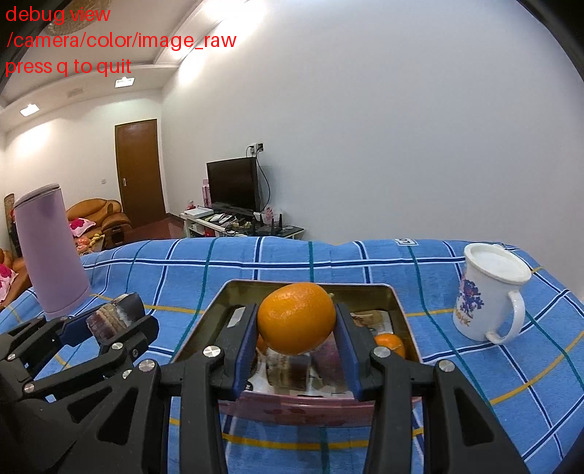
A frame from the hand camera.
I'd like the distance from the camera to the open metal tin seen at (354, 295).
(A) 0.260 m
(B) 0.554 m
(A) 0.260 m
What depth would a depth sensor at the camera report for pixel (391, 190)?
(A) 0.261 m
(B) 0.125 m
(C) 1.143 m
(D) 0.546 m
(C) 1.143 m
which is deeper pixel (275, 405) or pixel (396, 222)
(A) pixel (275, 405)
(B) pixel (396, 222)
(B) pixel (396, 222)
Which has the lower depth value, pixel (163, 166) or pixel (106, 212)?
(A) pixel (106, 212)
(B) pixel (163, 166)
(A) pixel (106, 212)
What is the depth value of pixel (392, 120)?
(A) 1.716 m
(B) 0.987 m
(B) 0.987 m
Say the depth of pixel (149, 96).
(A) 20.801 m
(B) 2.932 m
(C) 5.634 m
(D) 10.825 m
(B) 2.932 m
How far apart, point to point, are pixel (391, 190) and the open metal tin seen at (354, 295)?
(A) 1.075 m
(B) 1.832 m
(A) 1.075 m
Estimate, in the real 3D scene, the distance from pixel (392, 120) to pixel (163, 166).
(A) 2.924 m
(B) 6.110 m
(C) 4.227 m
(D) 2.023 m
(C) 4.227 m
